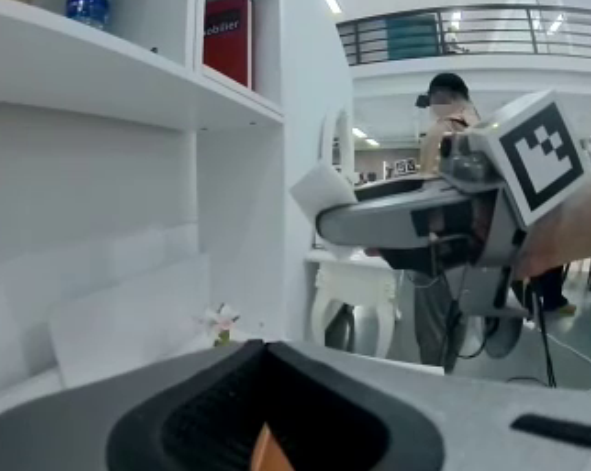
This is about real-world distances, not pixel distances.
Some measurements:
Prompt: Checking: how far is pixel <200, 273> from pixel <476, 242>?
Response: They're about 0.61 m apart.

Prompt: How much distance separates the camera from pixel <344, 88>?
Response: 2.00 m, roughly.

Prompt: Farther one, pixel <476, 242> or pixel <406, 125>?
Response: Pixel <406, 125>, by depth.

Prompt: As seen in the photo, which lies farther from the camera: pixel <450, 0> or pixel <200, 273>?
Response: Pixel <450, 0> is more distant.

Prompt: From this vantage point, how far off is pixel <404, 33>?
Response: 3.42 m.

